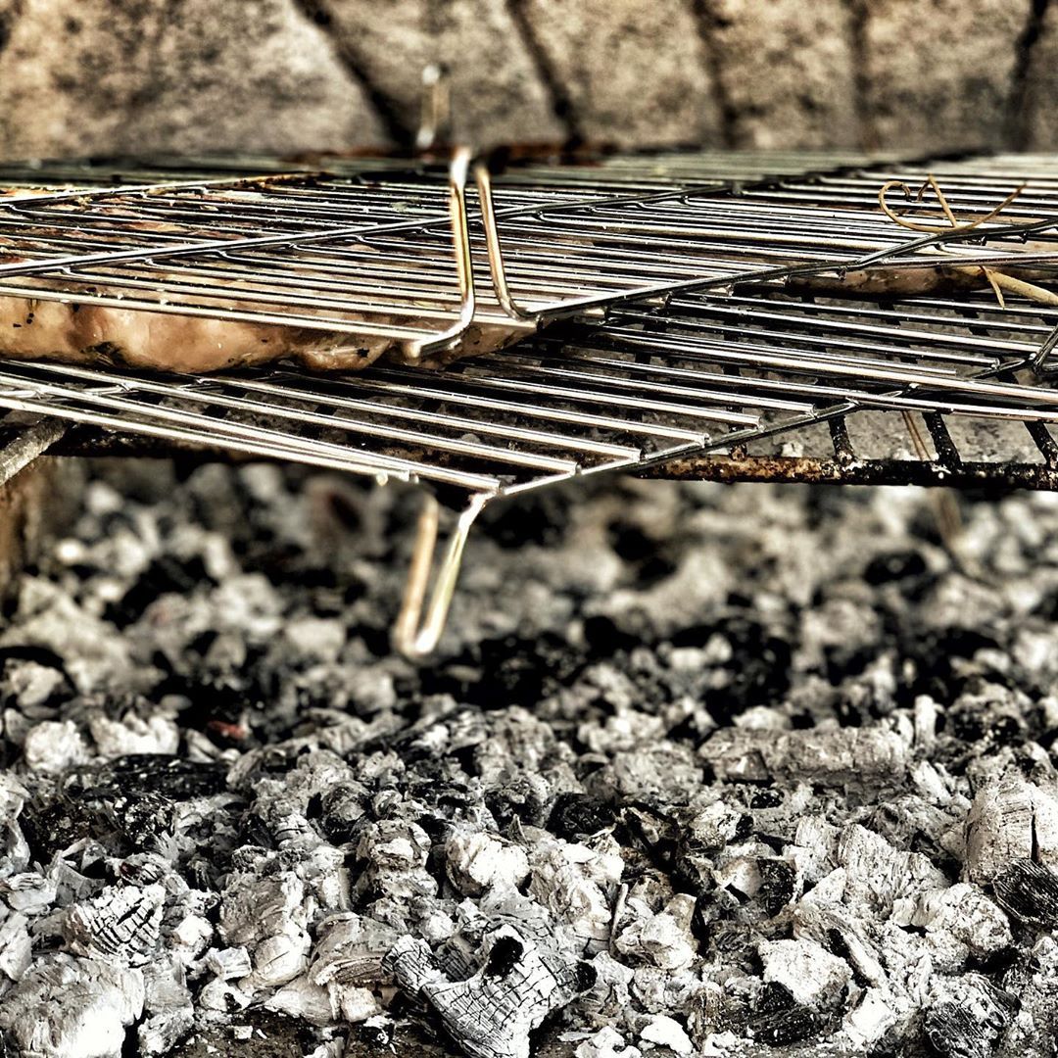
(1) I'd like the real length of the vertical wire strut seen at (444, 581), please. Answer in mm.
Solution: Looks like 45 mm.
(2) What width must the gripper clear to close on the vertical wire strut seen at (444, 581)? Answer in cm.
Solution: I'd estimate 1.3 cm.
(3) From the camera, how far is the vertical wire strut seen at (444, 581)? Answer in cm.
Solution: The vertical wire strut seen at (444, 581) sits about 46.3 cm away.
